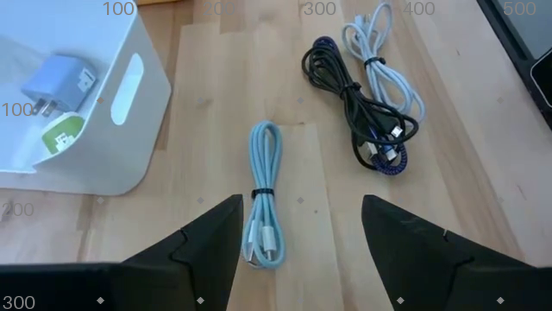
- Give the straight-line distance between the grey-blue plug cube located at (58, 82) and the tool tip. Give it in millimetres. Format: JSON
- {"estimate_mm": 259}
